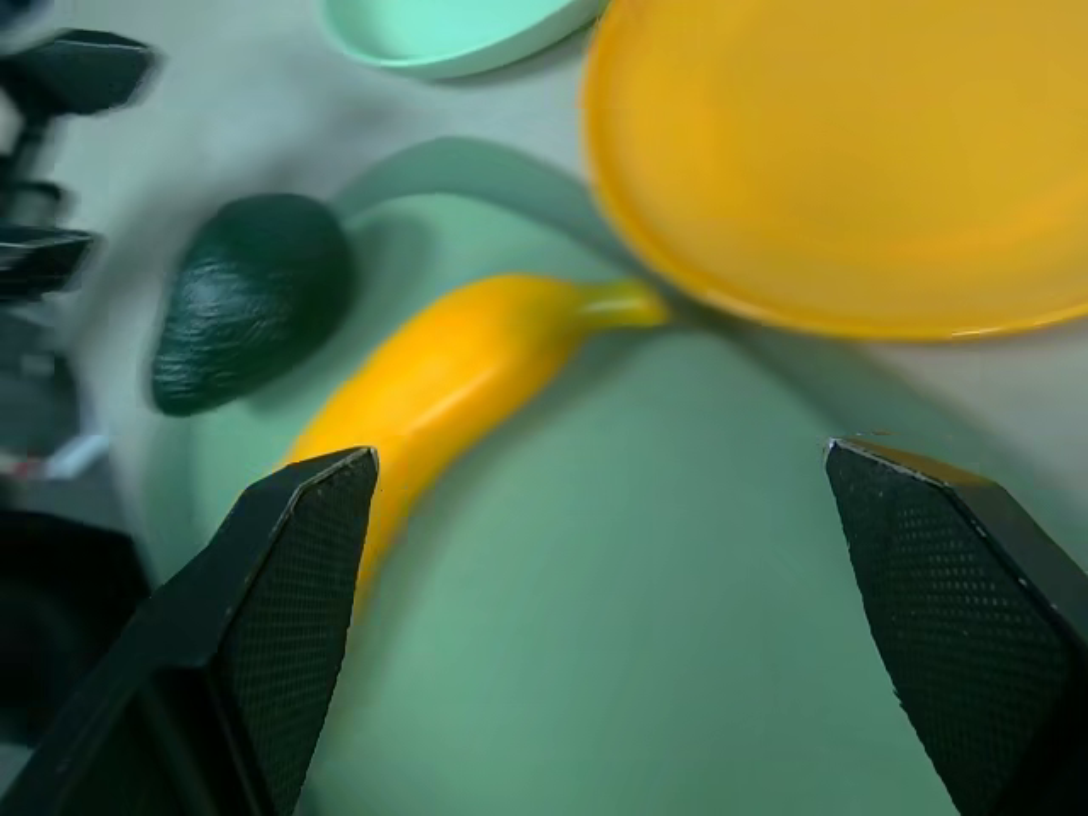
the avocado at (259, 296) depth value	8.5 inches
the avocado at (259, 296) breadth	2.9 inches
